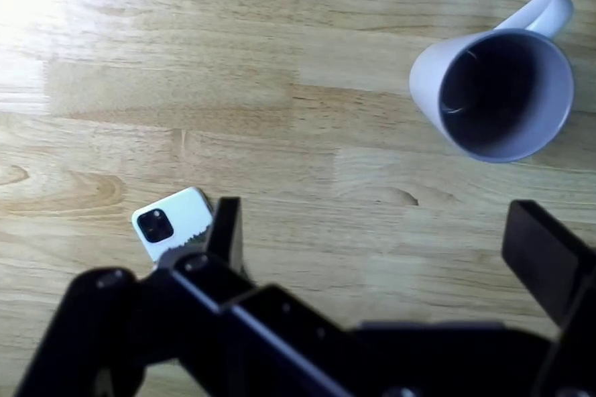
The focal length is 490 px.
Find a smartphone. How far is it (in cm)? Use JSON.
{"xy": [172, 221], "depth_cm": 46.7}
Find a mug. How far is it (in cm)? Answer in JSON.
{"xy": [491, 77], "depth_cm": 41.6}
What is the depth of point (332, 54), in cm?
43.0
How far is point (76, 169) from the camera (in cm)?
46.9
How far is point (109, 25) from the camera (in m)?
0.434
